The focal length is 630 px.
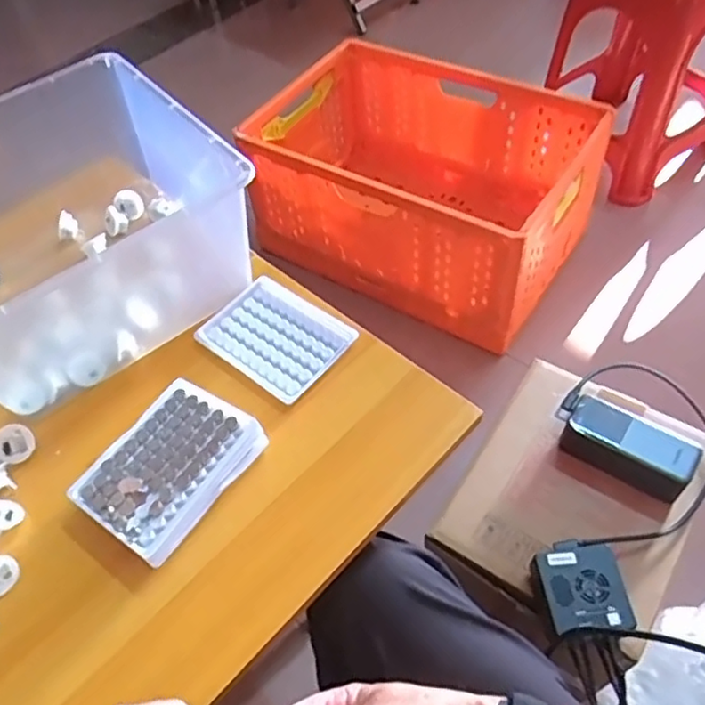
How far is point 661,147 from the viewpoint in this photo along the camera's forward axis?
1.232 m

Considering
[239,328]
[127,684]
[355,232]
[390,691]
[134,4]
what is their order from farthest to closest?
[134,4] → [355,232] → [239,328] → [127,684] → [390,691]

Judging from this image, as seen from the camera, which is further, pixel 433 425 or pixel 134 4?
pixel 134 4

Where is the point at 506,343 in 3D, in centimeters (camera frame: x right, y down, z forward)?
(27.6, -1.7, 112.1)

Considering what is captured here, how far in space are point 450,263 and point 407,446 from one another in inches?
21.45

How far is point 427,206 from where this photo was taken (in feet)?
3.199

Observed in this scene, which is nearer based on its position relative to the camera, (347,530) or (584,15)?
(347,530)

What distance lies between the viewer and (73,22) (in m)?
2.244

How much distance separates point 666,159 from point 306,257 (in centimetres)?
74.0

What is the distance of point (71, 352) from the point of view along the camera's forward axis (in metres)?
0.587

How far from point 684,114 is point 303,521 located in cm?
151.2

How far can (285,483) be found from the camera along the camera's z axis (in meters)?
0.537

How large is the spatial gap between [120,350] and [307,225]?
25.82 inches

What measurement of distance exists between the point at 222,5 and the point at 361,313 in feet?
4.452

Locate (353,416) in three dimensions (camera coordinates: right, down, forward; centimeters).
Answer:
(0.1, 5.6, 55.7)

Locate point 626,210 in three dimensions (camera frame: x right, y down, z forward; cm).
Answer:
(54.4, -28.2, 124.9)

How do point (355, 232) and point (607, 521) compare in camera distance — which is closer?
point (607, 521)

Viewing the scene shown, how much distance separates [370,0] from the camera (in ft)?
5.549

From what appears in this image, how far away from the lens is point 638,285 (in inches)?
46.99

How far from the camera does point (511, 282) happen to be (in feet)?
3.293

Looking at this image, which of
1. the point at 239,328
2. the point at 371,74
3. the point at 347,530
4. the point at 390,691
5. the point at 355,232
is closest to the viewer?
the point at 390,691

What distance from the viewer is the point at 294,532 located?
0.527 m

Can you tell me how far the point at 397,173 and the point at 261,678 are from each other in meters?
1.009
